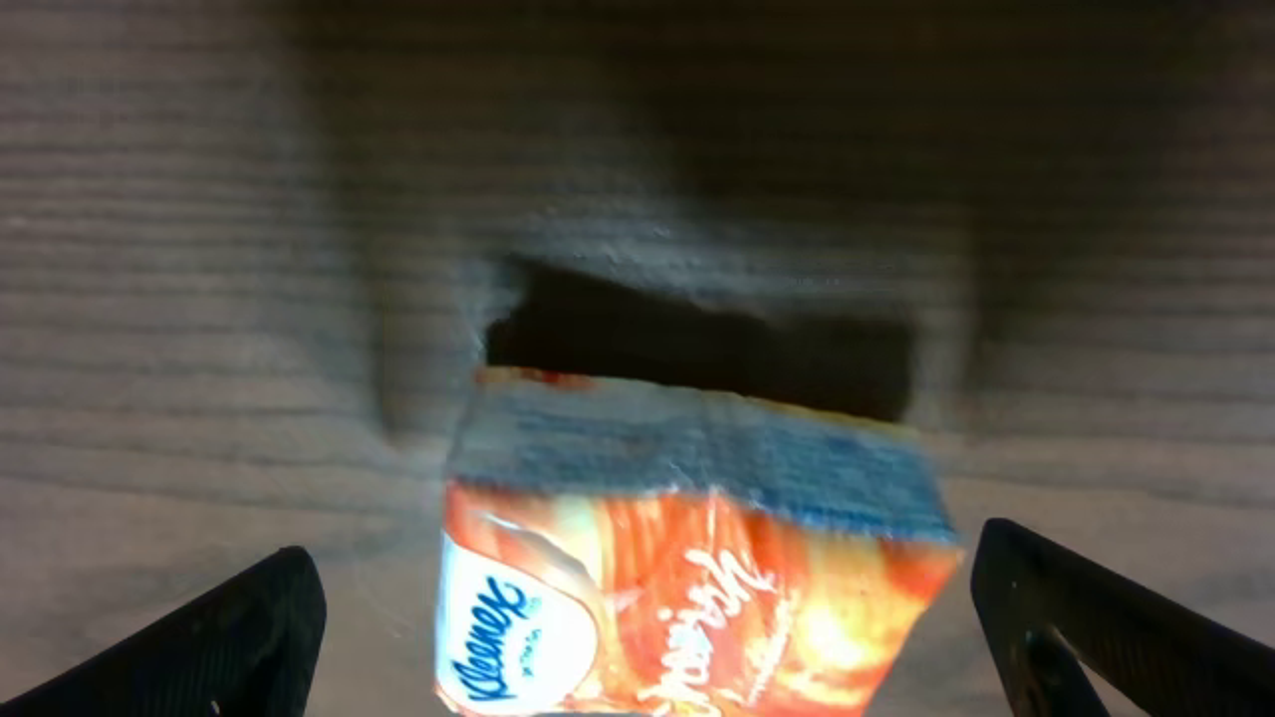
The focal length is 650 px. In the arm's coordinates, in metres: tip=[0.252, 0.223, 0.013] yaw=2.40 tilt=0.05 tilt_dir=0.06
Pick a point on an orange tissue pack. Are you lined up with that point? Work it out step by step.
Orange tissue pack: at (686, 558)
Spot straight below the gripper: (630, 593)
Offset right in the image ≈ 0.007 m
Offset up in the image ≈ 0.012 m
Image right, in the arm's axes = (cos(yaw), sin(yaw)) = (cos(2.40), sin(2.40)) = (-0.737, 0.675)
Image up, in the arm's axes = (-sin(yaw), cos(yaw)) = (-0.675, -0.737)
Move = offset right × image right + offset up × image up = 0.007 × (-0.737, 0.675) + 0.012 × (-0.675, -0.737) = (-0.013, -0.004) m
New position = tip + move = (0.252, 0.223) + (-0.013, -0.004) = (0.239, 0.219) m
Distance to move = √((-0.013)² + (-0.004)²) = 0.014 m
Lined up (within 0.02 m)? 0.014 < 0.02, so yes
